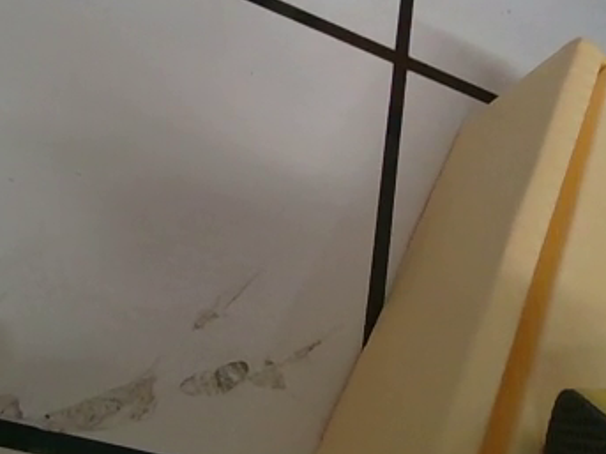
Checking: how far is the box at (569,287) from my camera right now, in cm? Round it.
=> 12 centimetres
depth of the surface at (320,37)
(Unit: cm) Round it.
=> 16 centimetres
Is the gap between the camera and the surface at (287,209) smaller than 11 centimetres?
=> no
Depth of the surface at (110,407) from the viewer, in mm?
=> 118 millimetres
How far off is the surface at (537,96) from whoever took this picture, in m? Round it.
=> 0.14 metres
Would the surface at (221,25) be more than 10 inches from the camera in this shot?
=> no
